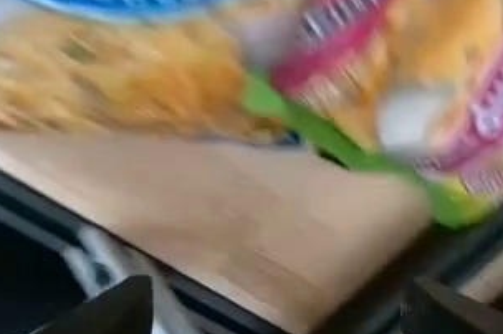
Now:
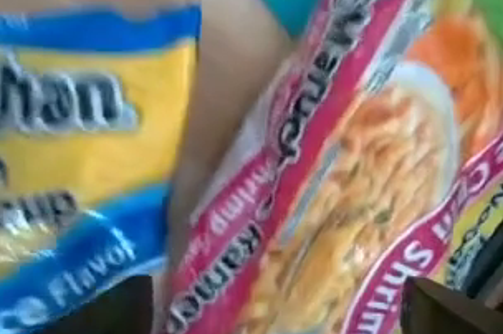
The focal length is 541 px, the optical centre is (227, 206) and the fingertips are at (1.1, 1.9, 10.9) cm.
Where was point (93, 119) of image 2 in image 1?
out of view
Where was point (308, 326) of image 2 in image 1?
[439, 77]
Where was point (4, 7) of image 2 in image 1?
out of view
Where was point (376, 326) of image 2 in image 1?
out of view
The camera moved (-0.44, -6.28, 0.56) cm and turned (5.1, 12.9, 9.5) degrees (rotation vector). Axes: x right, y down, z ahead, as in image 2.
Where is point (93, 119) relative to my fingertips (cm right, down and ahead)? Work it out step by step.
Match in image 1: out of view, so can't triangulate
Depth by eye: about 12.5 cm
Right of the camera = (x - centre x) * depth / focal length = (93 - 227) * 12.5 / 541 = -3.1 cm
Down from the camera = (y - centre y) * depth / focal length = (119 - 206) * 12.5 / 541 = -2.0 cm
Offset = (right, down, depth) - fingertips = (-3.1, -2.0, 12.5) - (1.1, 1.9, 10.9) = (-4.2, -3.9, 1.6) cm
Is that point where the fingertips would close? no
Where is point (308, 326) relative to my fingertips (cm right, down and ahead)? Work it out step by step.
Match in image 1: (439, 77)
Lens distortion: small
Corrected for the turn = (439, 77) rotated by (-5.1, -12.9, -9.5) degrees = (288, 112)
Shift in y = 112 - 326 = -214 px
Pixels from centre = 112 - 206 = -94 px
Depth = (focal length * move down - pixels from centre * move ahead) / shift = (541 * (-6.28) - (-94) * 0.56) / (-214) = (-3397.48 - (-52.64)) / (-214) = -3344.84 / (-214) = 15.6 cm
Right of the camera = (x - centre x) * depth / focal length = (308 - 227) * 15.6 / 541 = 2.3 cm
Down from the camera = (y - centre y) * depth / focal length = (326 - 206) * 15.6 / 541 = 3.5 cm
Offset = (right, down, depth) - fingertips = (2.3, 3.5, 15.6) - (1.1, 1.9, 10.9) = (1.2, 1.6, 4.7) cm
Is that point where the fingertips would close? no
